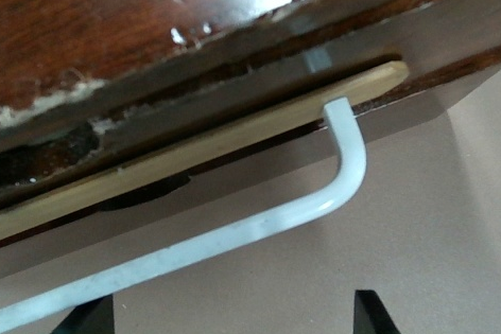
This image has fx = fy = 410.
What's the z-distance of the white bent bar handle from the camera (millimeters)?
The camera is 121 millimetres from the white bent bar handle.
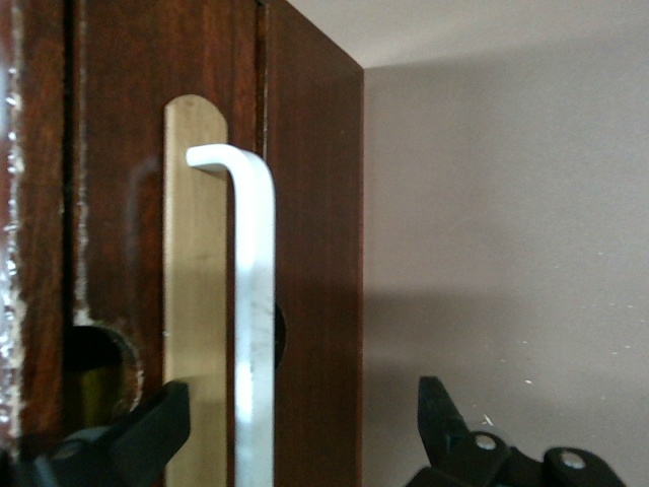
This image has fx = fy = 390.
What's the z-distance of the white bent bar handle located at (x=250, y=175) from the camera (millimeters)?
The camera is 136 millimetres from the white bent bar handle.
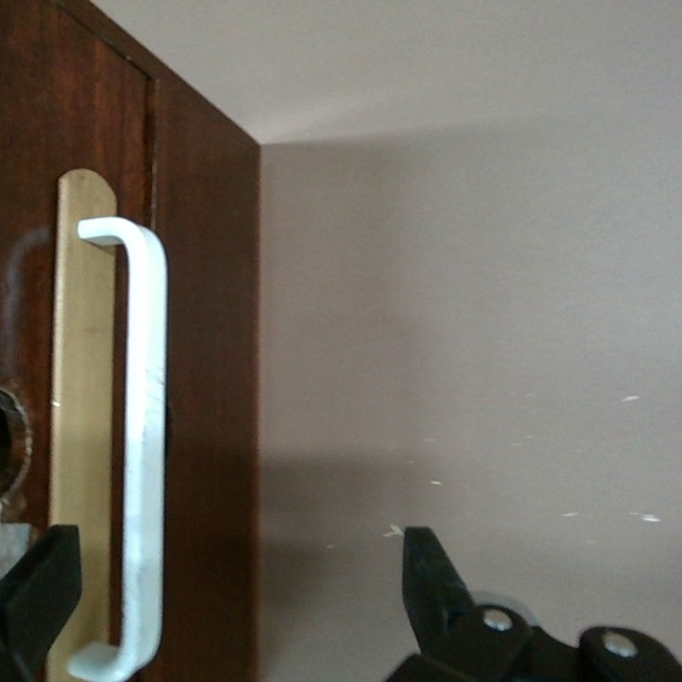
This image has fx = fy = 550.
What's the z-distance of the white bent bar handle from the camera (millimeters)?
The camera is 191 millimetres from the white bent bar handle.
